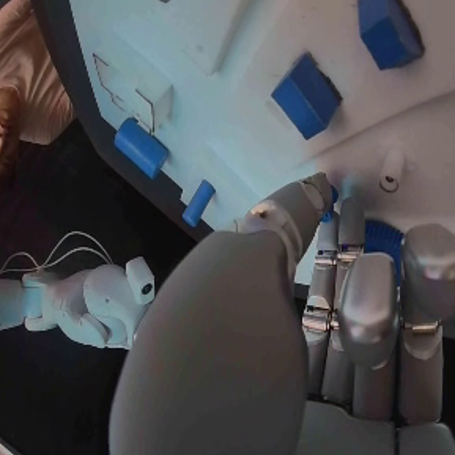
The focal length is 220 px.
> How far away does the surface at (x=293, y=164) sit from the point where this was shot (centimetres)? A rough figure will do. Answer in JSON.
{"value_cm": 12}
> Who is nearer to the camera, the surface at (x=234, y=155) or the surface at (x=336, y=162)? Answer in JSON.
{"value": "surface at (x=336, y=162)"}
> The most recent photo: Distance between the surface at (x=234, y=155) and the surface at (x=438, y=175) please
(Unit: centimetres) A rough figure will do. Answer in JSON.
{"value_cm": 14}
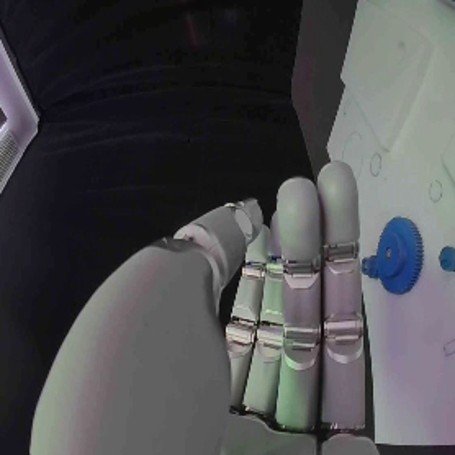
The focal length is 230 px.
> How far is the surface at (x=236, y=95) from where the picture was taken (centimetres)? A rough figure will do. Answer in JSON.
{"value_cm": 117}
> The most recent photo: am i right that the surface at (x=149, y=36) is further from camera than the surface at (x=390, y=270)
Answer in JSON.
{"value": true}
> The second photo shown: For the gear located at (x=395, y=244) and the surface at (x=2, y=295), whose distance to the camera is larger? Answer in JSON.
{"value": "surface at (x=2, y=295)"}
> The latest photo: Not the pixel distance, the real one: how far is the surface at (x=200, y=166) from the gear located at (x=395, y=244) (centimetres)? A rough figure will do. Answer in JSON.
{"value_cm": 83}
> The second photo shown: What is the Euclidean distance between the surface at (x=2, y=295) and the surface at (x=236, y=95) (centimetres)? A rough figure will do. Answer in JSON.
{"value_cm": 139}
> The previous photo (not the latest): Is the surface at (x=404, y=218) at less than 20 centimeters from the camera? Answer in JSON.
{"value": true}
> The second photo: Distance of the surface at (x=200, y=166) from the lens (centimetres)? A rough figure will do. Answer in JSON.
{"value_cm": 93}
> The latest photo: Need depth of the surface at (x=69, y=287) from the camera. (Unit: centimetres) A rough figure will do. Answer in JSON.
{"value_cm": 66}
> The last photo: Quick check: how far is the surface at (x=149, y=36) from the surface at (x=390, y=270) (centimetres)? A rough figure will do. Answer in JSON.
{"value_cm": 140}
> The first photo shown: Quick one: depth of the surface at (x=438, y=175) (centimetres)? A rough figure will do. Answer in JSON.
{"value_cm": 6}
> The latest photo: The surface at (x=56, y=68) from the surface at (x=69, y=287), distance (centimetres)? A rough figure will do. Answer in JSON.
{"value_cm": 136}
